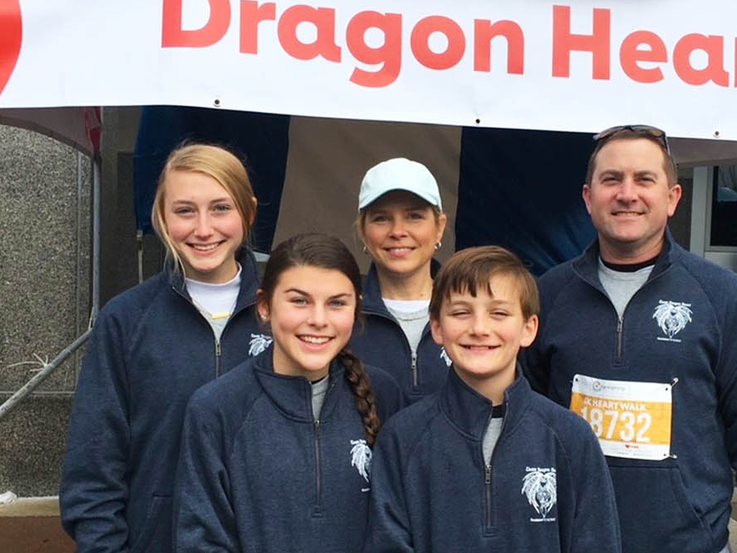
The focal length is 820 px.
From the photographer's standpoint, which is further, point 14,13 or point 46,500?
point 46,500

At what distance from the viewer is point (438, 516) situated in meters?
1.61

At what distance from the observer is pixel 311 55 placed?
6.90ft

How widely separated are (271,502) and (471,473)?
401mm

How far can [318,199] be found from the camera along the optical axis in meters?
3.67

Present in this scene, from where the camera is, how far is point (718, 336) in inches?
72.8

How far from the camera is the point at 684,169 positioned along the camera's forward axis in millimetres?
4866

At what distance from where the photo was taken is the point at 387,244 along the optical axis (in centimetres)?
205

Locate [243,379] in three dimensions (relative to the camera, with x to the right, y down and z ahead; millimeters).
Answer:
(-260, 215, 1736)

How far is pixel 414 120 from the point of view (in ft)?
7.13

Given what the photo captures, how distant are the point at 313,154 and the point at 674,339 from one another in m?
2.10

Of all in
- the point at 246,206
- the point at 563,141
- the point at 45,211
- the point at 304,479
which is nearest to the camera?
the point at 304,479

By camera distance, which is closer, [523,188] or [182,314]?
[182,314]

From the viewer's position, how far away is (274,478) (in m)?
1.65

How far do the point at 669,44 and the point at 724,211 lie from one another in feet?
15.6

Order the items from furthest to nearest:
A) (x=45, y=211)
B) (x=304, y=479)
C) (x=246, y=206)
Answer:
(x=45, y=211) → (x=246, y=206) → (x=304, y=479)

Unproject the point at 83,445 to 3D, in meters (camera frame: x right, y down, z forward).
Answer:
(-0.61, 0.36, 1.82)

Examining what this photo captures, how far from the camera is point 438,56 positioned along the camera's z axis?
2162 millimetres

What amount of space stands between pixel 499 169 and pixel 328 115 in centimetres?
169

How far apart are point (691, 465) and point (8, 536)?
139 inches

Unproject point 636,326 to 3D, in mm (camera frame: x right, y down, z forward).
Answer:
(623, 116, 1883)

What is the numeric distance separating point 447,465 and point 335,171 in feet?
7.19
